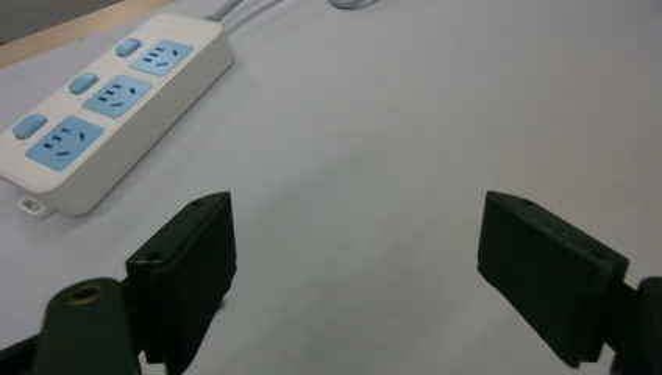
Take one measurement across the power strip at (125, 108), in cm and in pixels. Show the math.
Actual size ≈ 16.0 cm
Edge pixels: (22, 190), (223, 31)
Apparent size = √((223 - 22)² + (190 - 31)²) = 256 px
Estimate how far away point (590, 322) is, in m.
0.07
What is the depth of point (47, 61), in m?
0.30
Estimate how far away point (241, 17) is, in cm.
31.3
